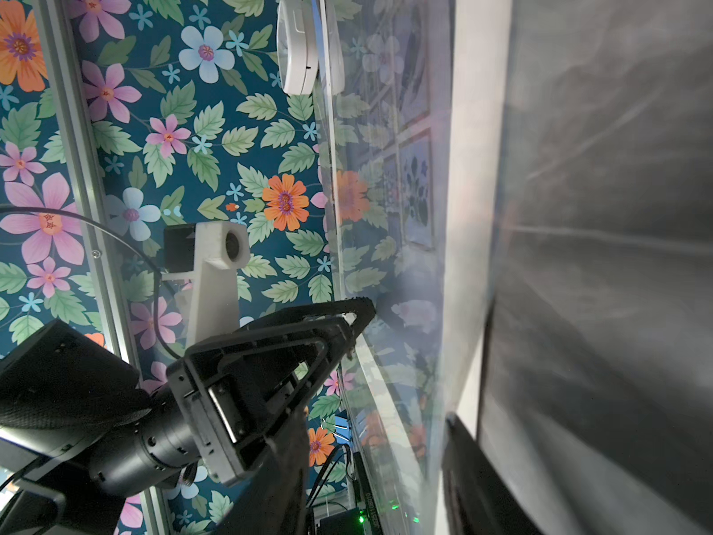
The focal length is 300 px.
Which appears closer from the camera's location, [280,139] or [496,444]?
[496,444]

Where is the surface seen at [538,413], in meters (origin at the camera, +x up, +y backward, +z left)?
(-0.037, -0.080, -0.050)

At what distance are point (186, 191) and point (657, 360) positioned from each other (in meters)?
0.66

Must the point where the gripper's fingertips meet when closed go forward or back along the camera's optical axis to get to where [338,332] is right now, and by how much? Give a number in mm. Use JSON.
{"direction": "forward", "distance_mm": 104}

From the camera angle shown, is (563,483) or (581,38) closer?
(581,38)

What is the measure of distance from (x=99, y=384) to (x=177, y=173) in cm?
45.8

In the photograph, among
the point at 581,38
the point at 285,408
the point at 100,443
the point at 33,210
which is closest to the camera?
the point at 581,38

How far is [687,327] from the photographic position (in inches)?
1.78

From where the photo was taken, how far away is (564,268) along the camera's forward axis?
0.215 ft

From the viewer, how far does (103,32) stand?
0.51m

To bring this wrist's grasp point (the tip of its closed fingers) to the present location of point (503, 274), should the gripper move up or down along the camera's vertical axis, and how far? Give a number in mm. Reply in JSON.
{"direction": "up", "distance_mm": 46}

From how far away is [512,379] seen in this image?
0.09 m

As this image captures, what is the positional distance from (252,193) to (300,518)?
1.892ft

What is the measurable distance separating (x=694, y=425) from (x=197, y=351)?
0.637 feet

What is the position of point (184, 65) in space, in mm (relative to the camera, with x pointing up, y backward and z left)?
(337, -538, 305)

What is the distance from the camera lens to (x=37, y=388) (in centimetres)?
17.7

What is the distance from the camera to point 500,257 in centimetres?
8.5

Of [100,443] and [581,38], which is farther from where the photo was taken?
[100,443]

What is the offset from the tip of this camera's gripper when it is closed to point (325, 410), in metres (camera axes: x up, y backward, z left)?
(-0.255, -0.591, 0.072)

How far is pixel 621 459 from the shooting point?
5.9 cm

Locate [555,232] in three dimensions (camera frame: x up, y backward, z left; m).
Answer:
(0.007, -0.066, -0.046)

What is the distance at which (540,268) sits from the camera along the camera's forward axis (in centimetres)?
7.2

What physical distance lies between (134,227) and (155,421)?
0.48 m

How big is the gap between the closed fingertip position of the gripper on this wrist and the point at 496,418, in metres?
0.04

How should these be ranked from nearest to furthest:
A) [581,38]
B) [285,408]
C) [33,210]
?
[581,38], [285,408], [33,210]

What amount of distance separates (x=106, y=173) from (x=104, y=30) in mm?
216

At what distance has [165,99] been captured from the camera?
21.27 inches
